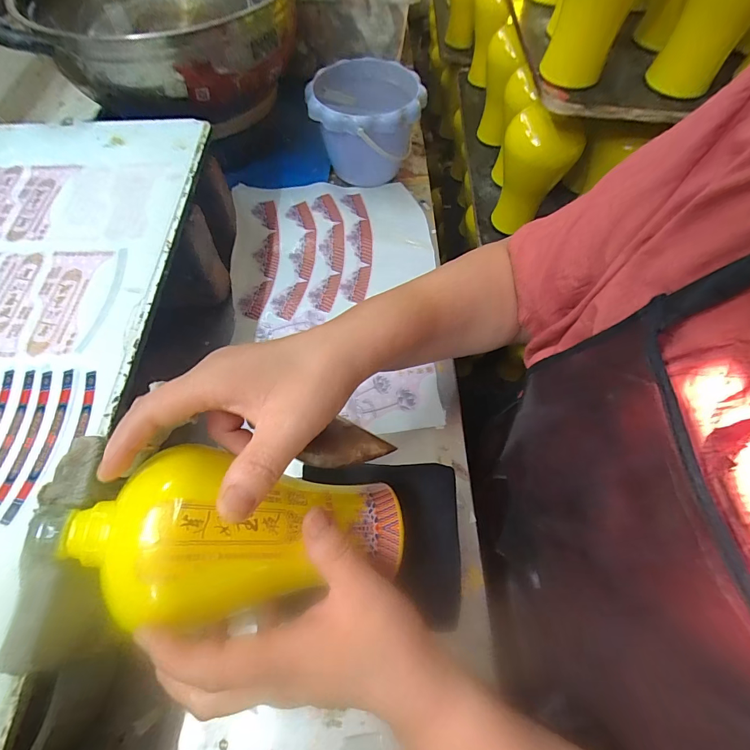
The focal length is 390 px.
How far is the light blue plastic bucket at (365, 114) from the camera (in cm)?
55.2
